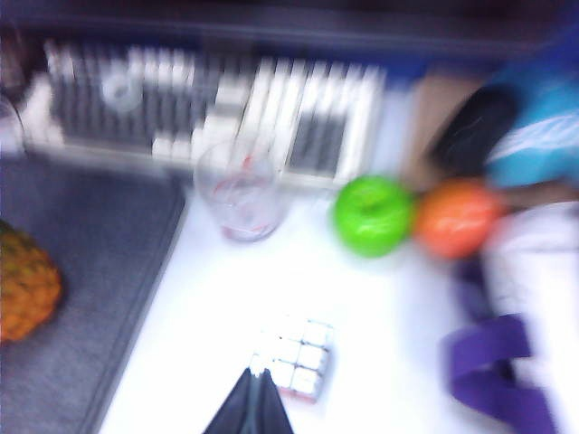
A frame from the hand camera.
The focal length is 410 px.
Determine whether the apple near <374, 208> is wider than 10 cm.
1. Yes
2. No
2.

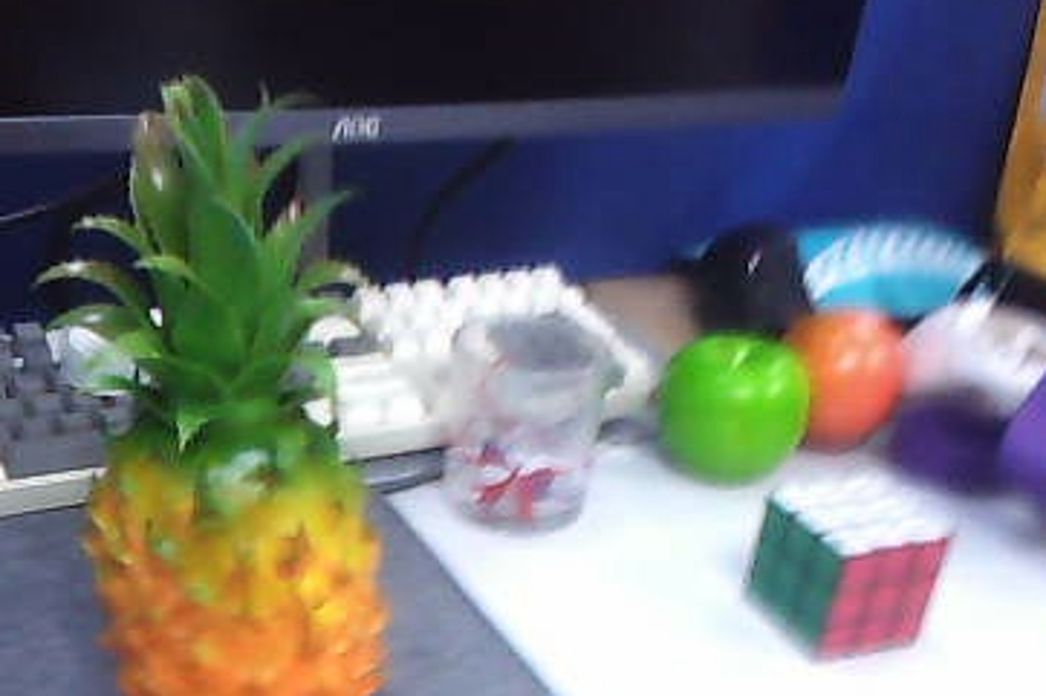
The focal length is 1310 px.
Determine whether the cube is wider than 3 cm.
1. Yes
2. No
1.

